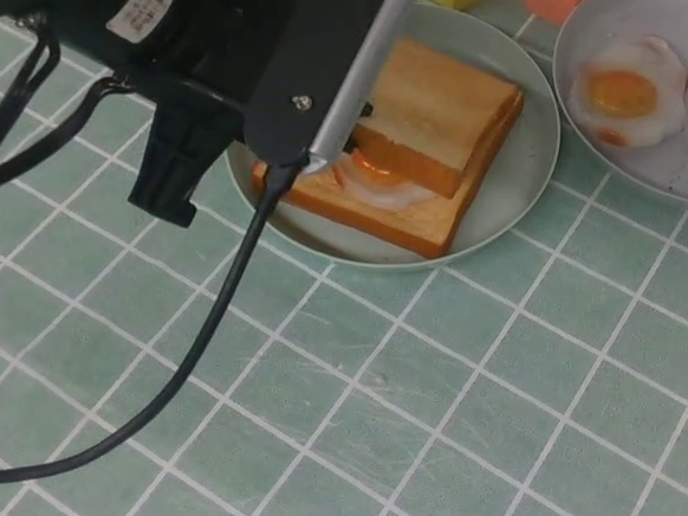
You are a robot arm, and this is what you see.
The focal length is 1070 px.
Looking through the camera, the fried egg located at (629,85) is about 62.3 centimeters away.
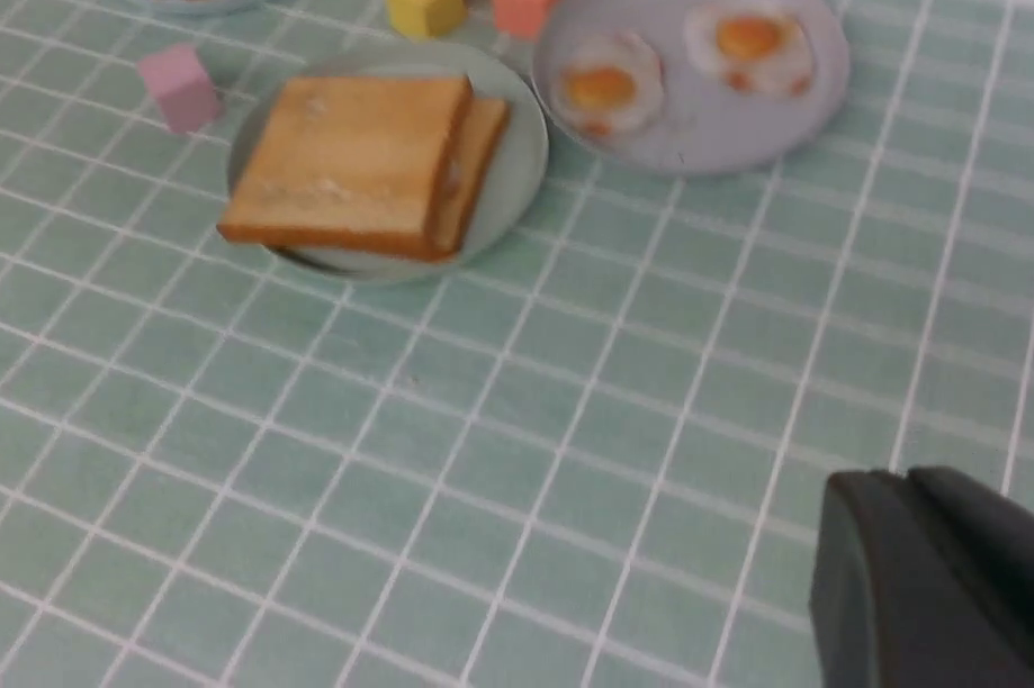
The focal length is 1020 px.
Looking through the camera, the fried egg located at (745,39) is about 62.2 centimeters away.
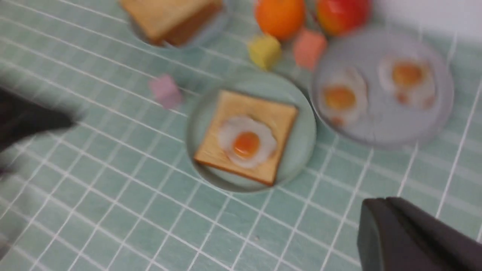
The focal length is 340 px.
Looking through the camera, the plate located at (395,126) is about 45.9 centimeters away.
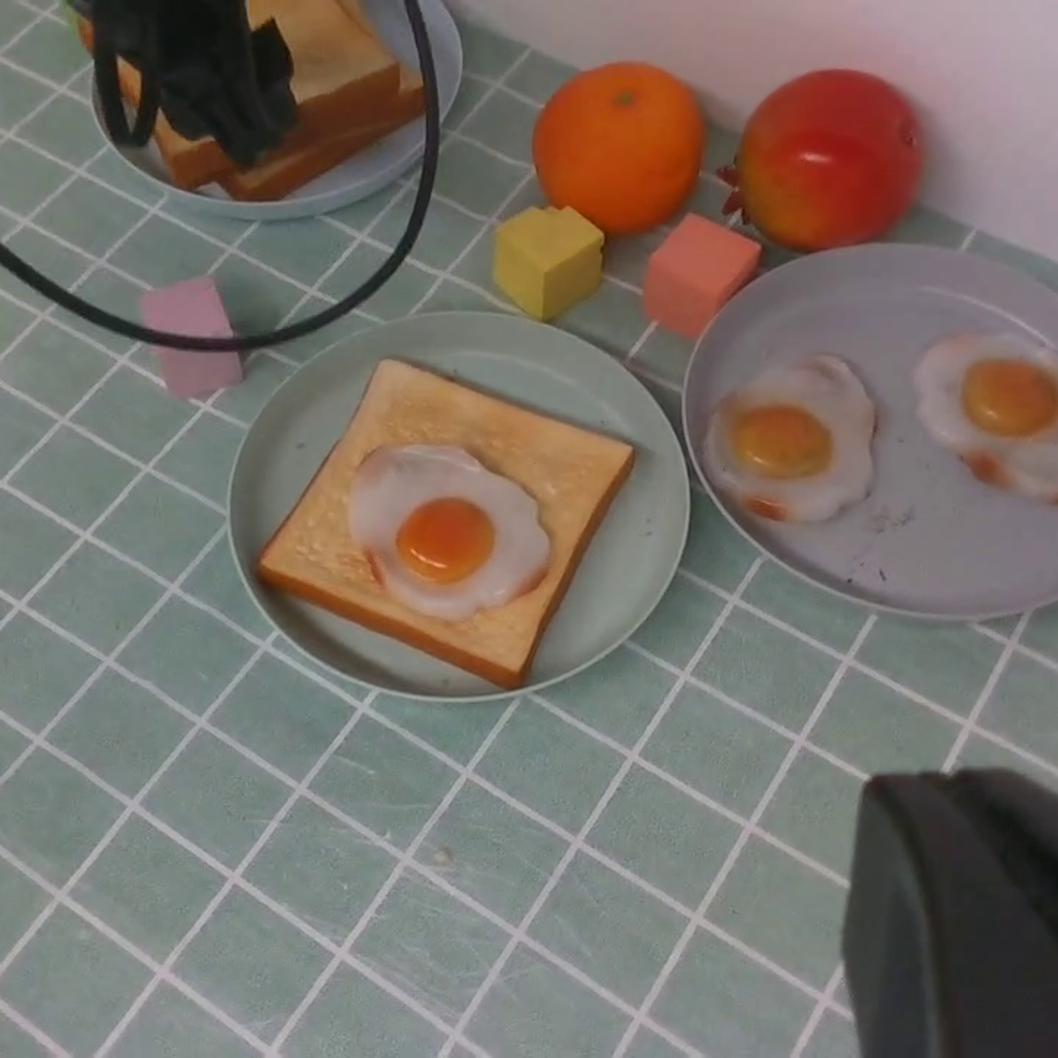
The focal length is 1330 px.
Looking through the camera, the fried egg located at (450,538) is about 51.8 centimeters away.
